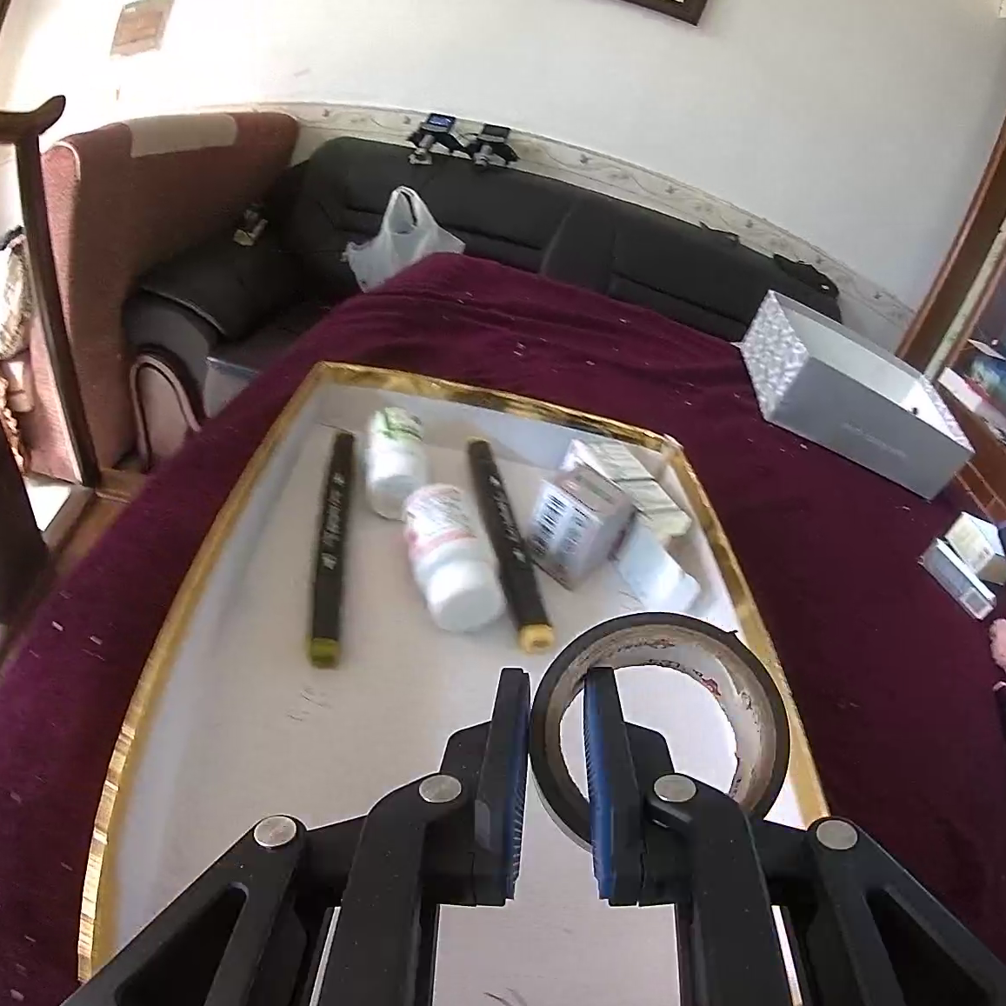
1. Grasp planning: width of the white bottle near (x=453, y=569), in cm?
Best guess: 3.2 centimetres.
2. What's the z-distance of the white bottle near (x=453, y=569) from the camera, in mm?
Somewhere near 210 millimetres.
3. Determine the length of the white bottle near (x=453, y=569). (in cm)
My estimate is 6.6 centimetres.
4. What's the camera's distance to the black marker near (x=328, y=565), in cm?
Somewhere near 20.6 centimetres.
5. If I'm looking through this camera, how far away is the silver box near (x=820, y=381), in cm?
That's 48.8 centimetres.
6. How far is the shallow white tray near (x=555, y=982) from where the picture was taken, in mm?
The depth is 129 millimetres.
